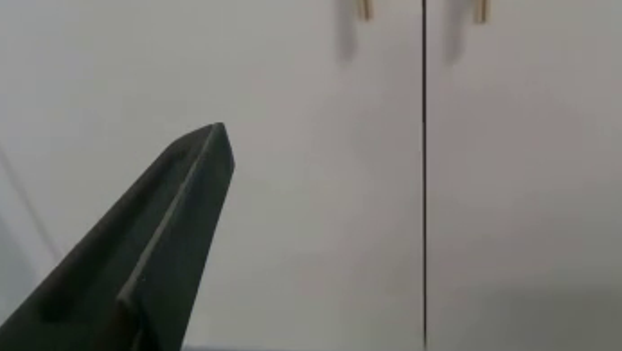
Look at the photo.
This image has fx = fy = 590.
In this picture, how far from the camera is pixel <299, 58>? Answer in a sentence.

The z-distance from the camera to pixel <299, 58> is 47.3 cm.

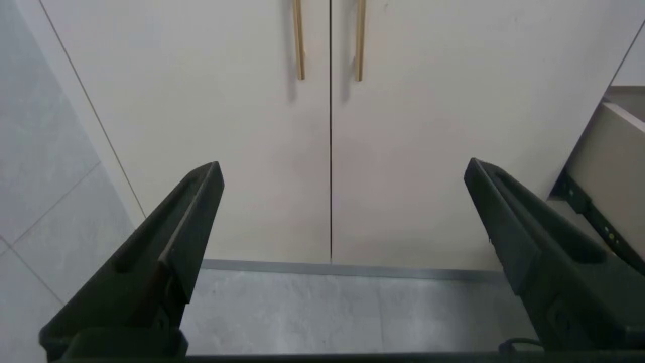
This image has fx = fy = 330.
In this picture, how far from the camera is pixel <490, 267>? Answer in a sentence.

The z-distance from the camera to pixel <490, 267> is 76.4 cm.

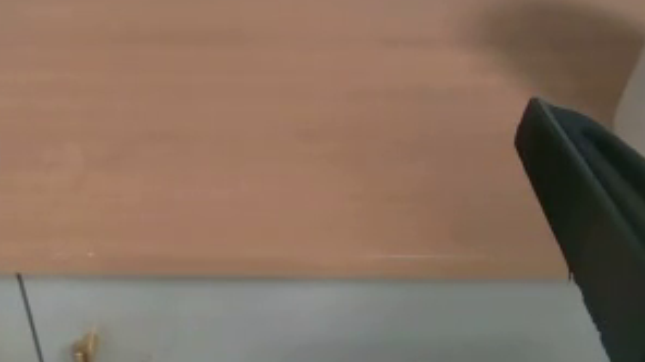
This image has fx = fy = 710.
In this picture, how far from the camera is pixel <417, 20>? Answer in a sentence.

The z-distance from the camera to pixel <417, 20> is 64.8 cm.

